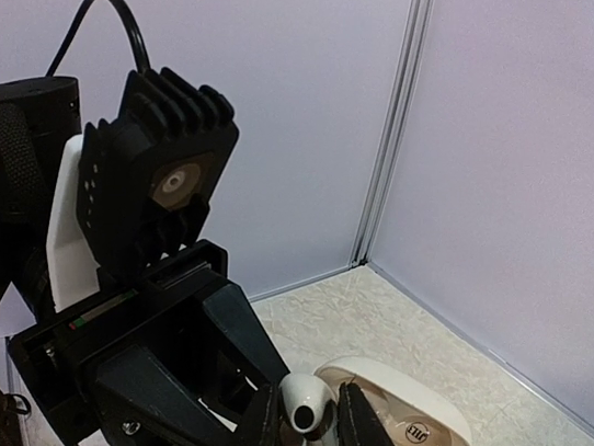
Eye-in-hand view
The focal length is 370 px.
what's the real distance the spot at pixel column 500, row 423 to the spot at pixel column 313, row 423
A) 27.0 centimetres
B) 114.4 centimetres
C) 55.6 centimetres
C
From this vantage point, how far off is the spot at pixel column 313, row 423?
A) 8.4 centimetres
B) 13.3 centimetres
A
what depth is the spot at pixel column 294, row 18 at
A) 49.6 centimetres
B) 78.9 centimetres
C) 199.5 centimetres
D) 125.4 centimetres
A
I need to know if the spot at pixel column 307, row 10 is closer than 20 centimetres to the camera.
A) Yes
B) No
B
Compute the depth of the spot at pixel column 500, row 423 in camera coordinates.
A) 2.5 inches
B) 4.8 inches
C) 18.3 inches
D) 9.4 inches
C
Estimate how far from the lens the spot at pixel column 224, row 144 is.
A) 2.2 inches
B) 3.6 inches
B
